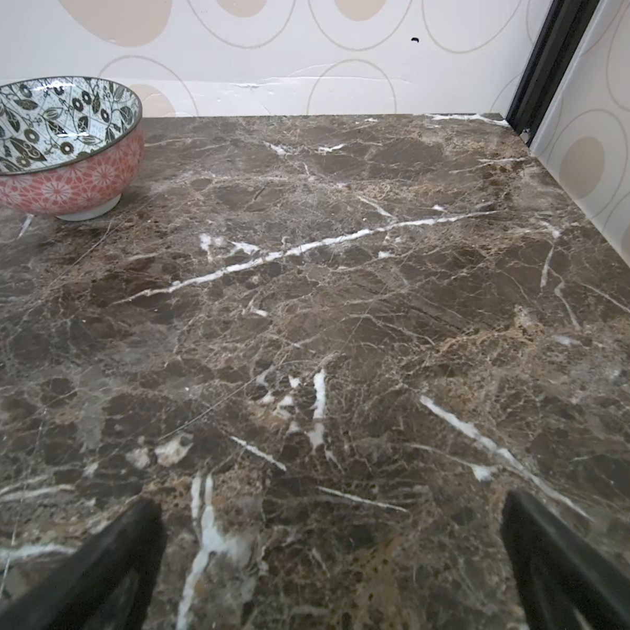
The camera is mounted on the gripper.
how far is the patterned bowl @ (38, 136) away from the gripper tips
The fingertips are 32.4 centimetres from the patterned bowl @ (38, 136).

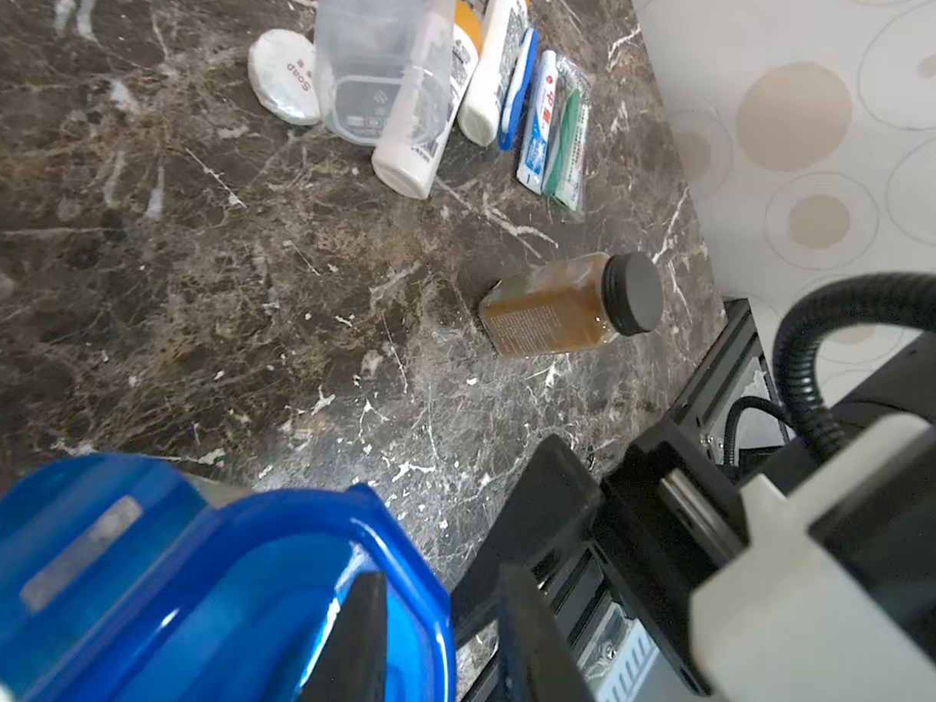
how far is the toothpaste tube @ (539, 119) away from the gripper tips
The fingertips are 36.1 centimetres from the toothpaste tube @ (539, 119).

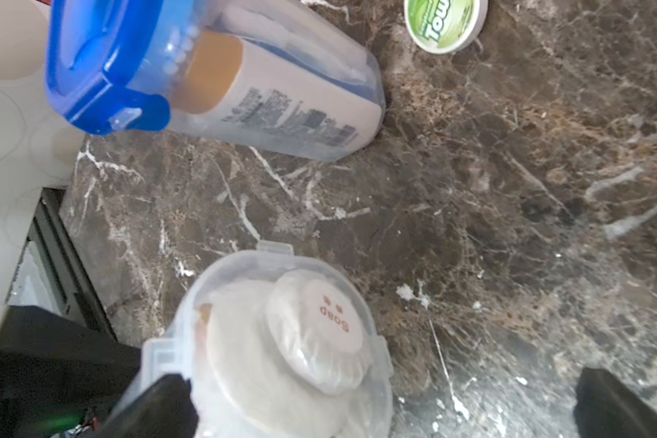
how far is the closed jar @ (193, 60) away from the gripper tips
The fingertips are 12.3 centimetres from the closed jar @ (193, 60).

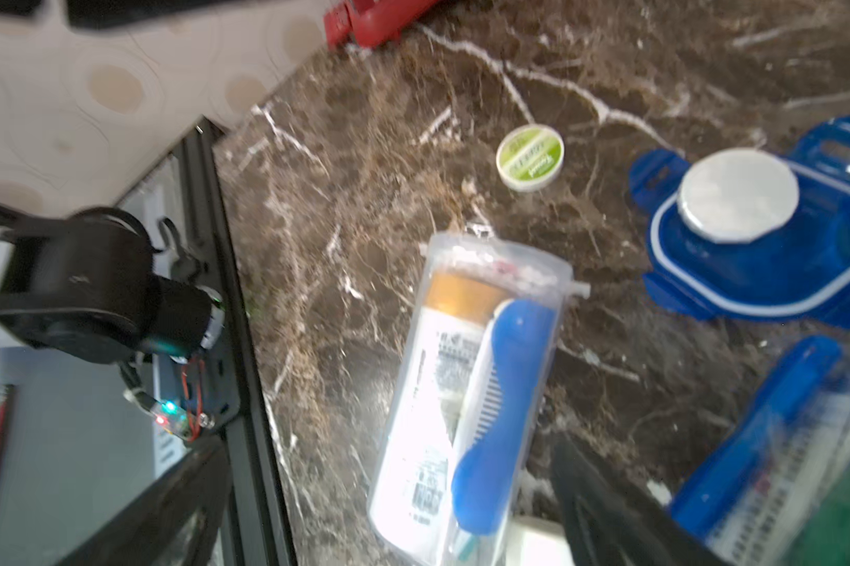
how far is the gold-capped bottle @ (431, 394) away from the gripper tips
The fingertips are 7.2 centimetres from the gold-capped bottle @ (431, 394).

